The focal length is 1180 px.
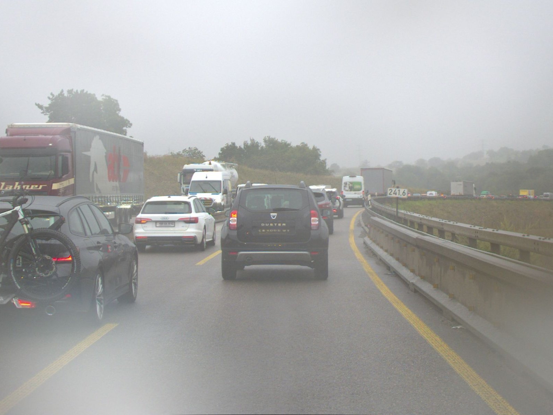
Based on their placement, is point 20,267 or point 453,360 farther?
point 20,267

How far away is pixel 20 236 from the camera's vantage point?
11.1 meters

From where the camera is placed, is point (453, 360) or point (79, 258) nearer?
point (453, 360)

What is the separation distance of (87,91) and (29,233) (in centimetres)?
144

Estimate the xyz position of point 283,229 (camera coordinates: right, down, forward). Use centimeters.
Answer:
(12, 35, 1888)

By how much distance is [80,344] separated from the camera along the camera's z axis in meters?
11.2

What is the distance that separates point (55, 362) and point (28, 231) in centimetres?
123

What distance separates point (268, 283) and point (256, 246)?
63 centimetres

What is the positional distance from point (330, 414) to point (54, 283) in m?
4.25

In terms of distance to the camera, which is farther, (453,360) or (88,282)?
(88,282)

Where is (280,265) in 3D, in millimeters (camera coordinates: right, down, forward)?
(70, 933, 19063)

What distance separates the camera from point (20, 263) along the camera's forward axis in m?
11.4

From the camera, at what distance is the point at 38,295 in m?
11.2

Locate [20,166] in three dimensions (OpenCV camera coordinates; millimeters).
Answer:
(-2400, -384, 11072)

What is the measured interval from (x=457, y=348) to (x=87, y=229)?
12.0ft

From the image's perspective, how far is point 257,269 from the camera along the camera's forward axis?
1906 centimetres

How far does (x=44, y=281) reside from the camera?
11053 mm

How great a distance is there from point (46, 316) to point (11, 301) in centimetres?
38

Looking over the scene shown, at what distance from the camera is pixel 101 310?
1109 centimetres

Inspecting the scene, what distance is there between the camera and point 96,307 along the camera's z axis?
1126 centimetres

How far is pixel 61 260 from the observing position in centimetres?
1109
